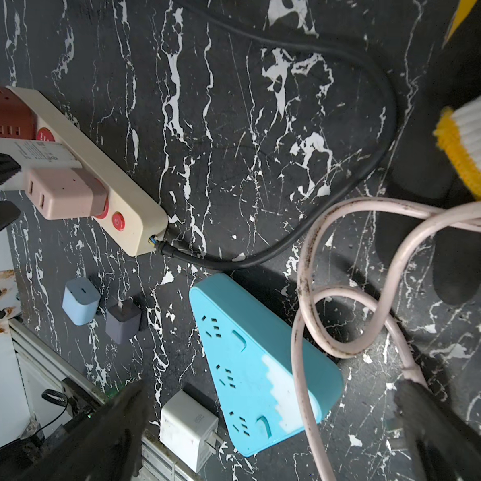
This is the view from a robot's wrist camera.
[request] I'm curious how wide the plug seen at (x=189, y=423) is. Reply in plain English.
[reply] 0.076 m wide.
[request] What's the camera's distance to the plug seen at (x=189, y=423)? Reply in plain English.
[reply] Close to 0.284 m.
